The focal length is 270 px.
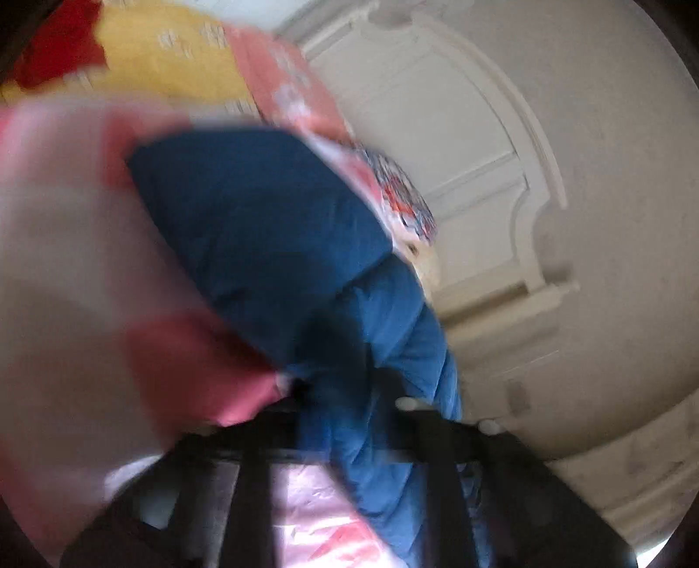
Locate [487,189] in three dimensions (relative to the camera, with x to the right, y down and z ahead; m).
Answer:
(0.454, -0.323, 0.758)

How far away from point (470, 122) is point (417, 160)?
241 mm

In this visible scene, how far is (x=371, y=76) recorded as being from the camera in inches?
32.41

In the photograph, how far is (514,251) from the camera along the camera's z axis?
758 millimetres

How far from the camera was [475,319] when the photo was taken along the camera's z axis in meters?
0.856

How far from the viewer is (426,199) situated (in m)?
0.853

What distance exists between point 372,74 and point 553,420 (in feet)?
5.255

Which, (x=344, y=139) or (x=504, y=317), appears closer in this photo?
(x=344, y=139)

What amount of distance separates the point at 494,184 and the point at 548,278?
1.216 ft

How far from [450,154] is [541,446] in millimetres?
1268

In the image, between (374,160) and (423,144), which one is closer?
(374,160)

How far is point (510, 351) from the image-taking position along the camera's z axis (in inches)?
33.34

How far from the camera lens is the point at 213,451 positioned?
5.4 cm

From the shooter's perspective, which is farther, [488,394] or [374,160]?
[488,394]

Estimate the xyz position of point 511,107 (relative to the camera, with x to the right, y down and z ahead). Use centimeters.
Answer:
(55.1, -61.3, 63.4)

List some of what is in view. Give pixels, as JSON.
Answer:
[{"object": "pink checked sheet", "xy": [88, 271]}, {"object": "blue sleeve", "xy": [271, 227]}]

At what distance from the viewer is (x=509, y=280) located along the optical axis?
0.785 metres

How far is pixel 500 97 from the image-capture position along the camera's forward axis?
2.095 ft
